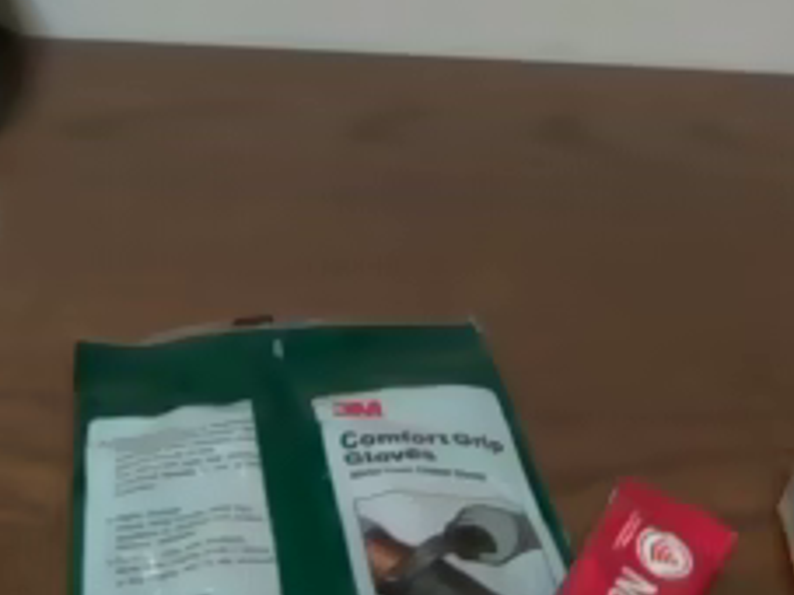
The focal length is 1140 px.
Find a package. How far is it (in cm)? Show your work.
Pixel: (316, 530)
Endpoints: (75, 582), (557, 582)
Span in pixels = 557 − 75 = 482 px
Actual span ≈ 12.6 cm
Depth = focal length × actual span / span in pixels = 1140 × 12.6 / 482 = 29.8 cm
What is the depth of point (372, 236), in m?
0.46
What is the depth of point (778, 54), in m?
0.60
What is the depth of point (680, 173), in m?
0.51
